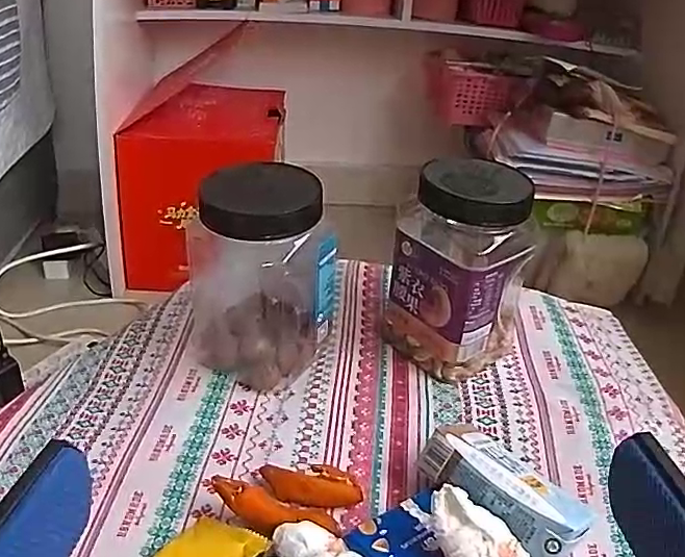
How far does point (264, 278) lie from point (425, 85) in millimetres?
983

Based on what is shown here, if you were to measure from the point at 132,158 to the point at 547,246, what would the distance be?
0.718 metres

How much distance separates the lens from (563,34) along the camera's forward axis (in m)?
1.084

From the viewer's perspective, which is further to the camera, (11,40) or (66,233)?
(66,233)

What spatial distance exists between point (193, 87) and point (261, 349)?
86.1 centimetres

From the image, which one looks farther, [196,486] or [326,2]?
[326,2]

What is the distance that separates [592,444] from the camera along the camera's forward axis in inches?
18.15

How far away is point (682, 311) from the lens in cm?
112.7

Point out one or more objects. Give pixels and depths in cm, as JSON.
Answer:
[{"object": "patterned tablecloth", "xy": [197, 411], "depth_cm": 48.9}, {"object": "blue drink carton", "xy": [509, 496], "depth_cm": 37.5}]

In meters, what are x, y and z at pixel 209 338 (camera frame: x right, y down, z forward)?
(-0.108, 0.049, 0.511)

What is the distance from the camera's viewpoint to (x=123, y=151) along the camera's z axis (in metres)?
0.962

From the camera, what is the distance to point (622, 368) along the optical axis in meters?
0.560

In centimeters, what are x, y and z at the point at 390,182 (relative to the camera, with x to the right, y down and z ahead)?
(10.8, -21.4, 141.4)

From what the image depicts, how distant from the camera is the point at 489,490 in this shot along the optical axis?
1.257ft

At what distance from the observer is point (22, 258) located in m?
1.005

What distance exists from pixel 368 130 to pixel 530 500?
1103 millimetres

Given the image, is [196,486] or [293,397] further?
[293,397]

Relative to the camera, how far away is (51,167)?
1228 millimetres
